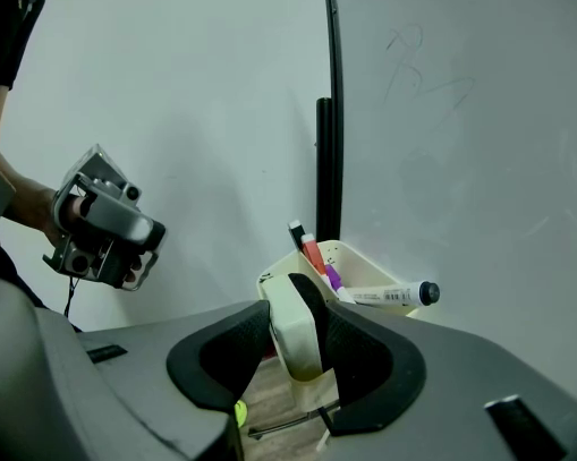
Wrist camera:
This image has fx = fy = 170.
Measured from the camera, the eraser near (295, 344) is 3.8 in away.
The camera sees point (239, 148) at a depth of 21.6 in.
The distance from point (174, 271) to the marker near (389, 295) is 28.2 in.
